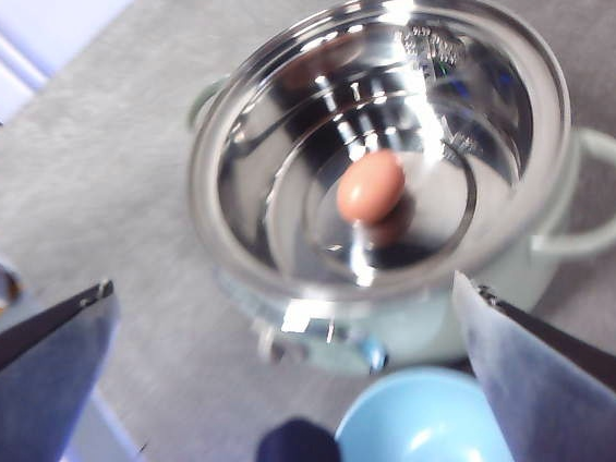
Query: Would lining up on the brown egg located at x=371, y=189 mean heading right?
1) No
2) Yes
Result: 2) Yes
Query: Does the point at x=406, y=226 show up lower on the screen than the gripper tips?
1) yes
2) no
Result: 2) no
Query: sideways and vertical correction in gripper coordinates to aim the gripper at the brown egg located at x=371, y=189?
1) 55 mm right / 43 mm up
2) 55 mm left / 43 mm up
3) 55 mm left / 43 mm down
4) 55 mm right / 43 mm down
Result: 4) 55 mm right / 43 mm down
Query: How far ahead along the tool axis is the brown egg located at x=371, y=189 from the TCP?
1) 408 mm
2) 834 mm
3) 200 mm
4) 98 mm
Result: 3) 200 mm
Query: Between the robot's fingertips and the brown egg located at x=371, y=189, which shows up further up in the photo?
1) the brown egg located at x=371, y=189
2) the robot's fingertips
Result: 1) the brown egg located at x=371, y=189
